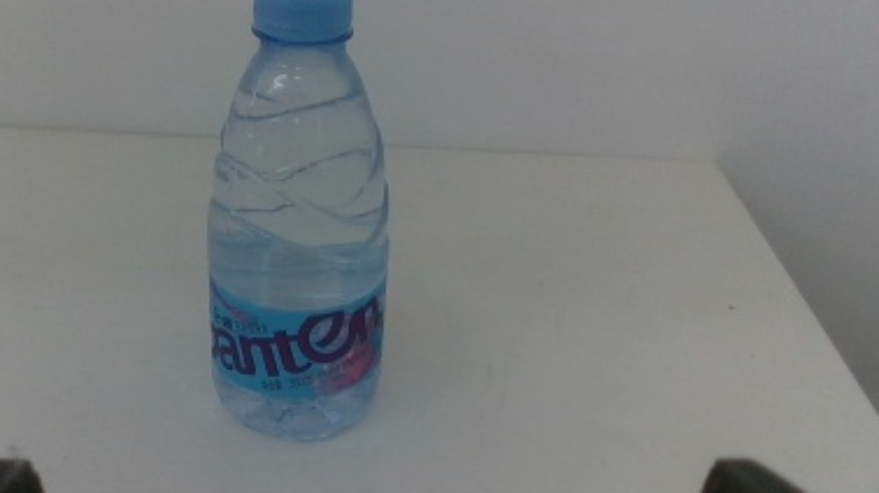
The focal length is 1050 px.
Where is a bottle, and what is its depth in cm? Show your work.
Location: (298, 210)
Edge pixels: (210, 206), (387, 206)
Apparent span = 387 - 210 = 177 px
Actual span ≈ 6.1 cm
Distance from the camera = focal length × actual span / apparent span = 1050 × 6.1 / 177 = 36.2 cm
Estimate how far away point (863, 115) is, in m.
0.617
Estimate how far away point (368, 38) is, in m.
0.613
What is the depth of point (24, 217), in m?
0.539
